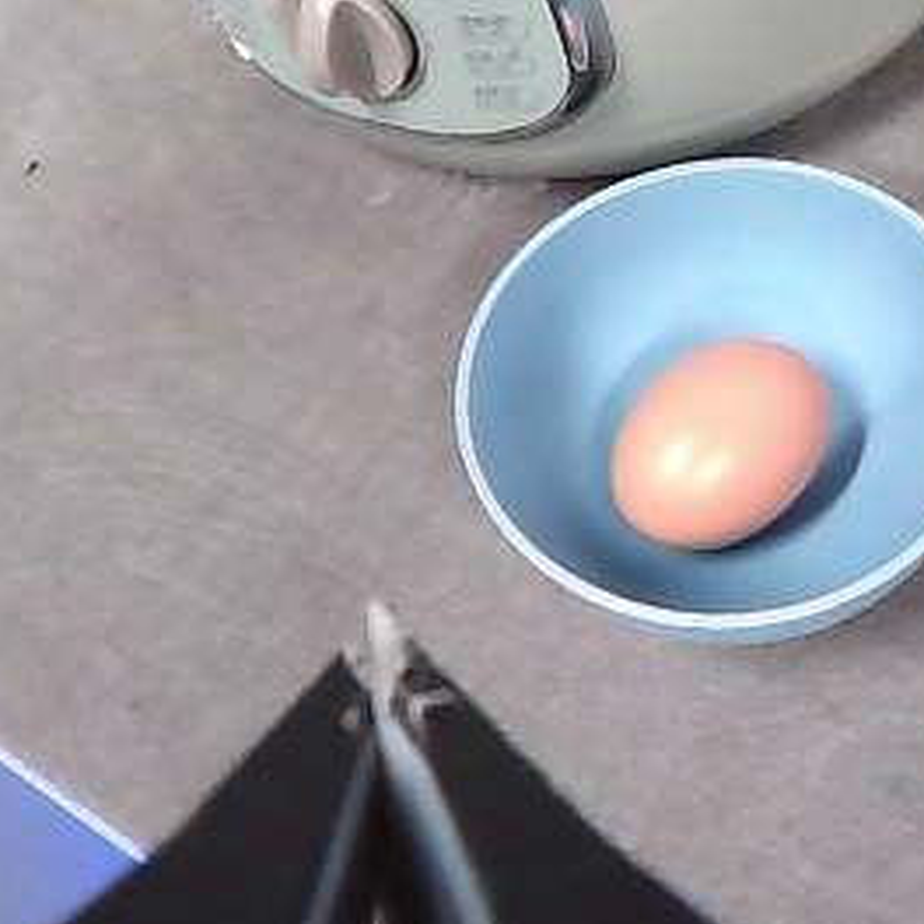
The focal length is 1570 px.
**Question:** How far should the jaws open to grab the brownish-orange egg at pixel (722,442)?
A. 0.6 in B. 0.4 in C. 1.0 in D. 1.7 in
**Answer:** D.

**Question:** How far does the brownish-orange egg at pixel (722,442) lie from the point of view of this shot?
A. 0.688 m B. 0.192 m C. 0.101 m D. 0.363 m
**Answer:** D.

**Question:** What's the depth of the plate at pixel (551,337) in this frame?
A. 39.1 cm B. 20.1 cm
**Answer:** A.

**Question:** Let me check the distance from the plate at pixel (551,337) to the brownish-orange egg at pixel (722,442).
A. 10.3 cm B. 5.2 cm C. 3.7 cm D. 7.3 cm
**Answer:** B.

